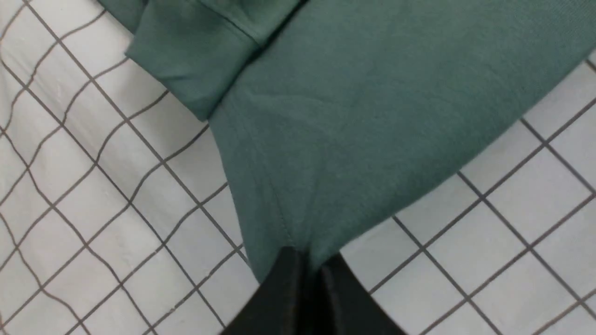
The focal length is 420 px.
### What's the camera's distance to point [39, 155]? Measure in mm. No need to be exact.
around 327 millimeters

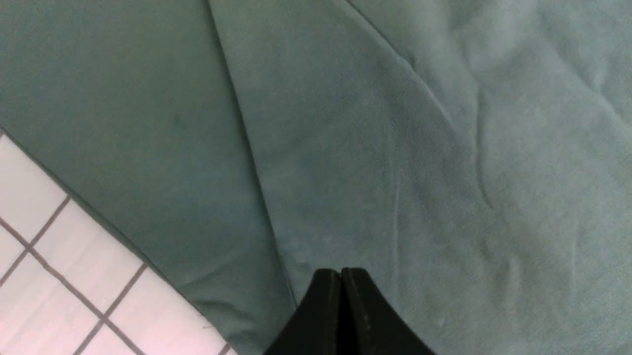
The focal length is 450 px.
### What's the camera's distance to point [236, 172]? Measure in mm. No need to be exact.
around 187 millimeters

